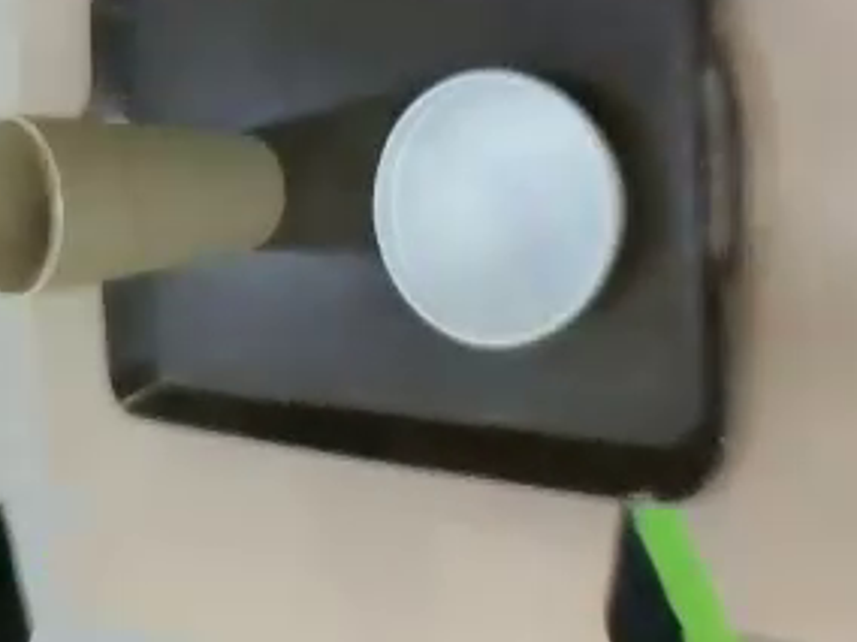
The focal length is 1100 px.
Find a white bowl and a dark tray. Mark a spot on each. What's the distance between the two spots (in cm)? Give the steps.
White bowl: pixel (502, 194), depth ≈ 48.2 cm
Dark tray: pixel (294, 22), depth ≈ 58.8 cm
Difference in the image plane ≈ 13.4 cm
Depth difference = 58.8 − 48.2 = 10.6 cm
Total distance = √(difference in the image plane² + depth difference²) = √(13.4² + 10.6²) = 17.1 cm
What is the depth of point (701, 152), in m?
0.444
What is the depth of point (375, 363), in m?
0.567
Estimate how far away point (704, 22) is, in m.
0.432
